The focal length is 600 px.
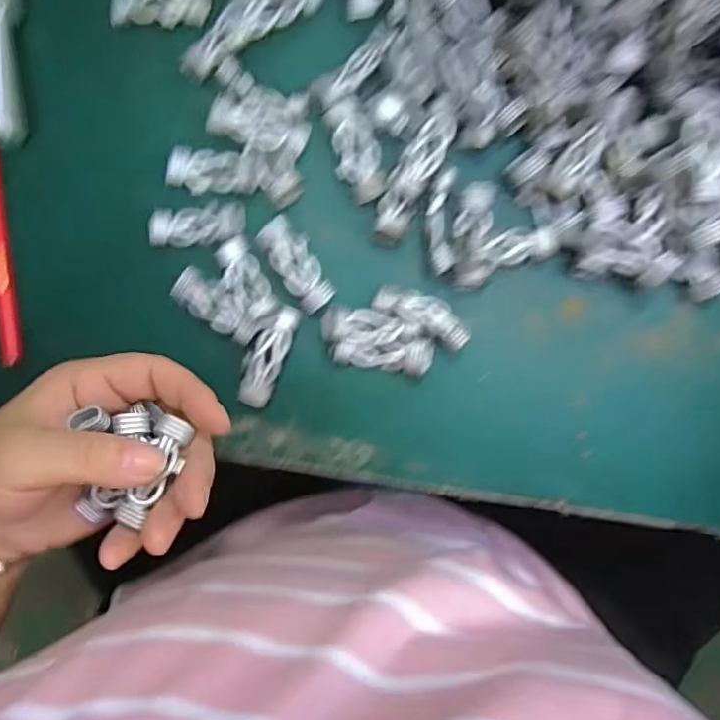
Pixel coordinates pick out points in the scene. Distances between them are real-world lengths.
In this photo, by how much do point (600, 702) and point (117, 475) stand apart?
7.33 inches

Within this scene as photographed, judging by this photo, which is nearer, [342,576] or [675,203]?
[342,576]

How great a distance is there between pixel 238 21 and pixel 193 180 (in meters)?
0.074

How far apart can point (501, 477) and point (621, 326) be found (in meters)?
0.088

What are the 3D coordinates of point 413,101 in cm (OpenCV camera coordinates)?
(2.1, -11.6, 28.1)

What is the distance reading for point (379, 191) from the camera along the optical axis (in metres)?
0.285

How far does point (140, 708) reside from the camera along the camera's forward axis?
16.7 centimetres

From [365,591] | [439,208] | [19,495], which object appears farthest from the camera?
[439,208]

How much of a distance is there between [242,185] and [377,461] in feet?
0.485

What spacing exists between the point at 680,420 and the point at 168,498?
238 millimetres

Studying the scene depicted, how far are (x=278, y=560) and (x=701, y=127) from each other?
249 millimetres

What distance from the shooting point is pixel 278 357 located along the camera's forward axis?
0.928 ft

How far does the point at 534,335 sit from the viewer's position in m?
0.296

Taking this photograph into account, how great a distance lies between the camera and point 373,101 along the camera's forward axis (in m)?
0.282

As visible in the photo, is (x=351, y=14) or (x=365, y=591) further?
(x=351, y=14)

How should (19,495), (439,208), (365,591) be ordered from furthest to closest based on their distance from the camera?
(439,208)
(365,591)
(19,495)

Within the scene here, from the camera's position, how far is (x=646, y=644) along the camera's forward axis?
45.8cm

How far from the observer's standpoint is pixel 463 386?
29.7 centimetres

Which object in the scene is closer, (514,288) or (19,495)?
(19,495)

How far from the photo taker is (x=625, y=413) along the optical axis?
0.302 metres

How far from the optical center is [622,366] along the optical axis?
301 millimetres

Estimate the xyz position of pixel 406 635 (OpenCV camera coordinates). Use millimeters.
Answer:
(16, 108, 235)

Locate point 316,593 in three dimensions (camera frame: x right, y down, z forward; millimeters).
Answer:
(-19, 94, 236)
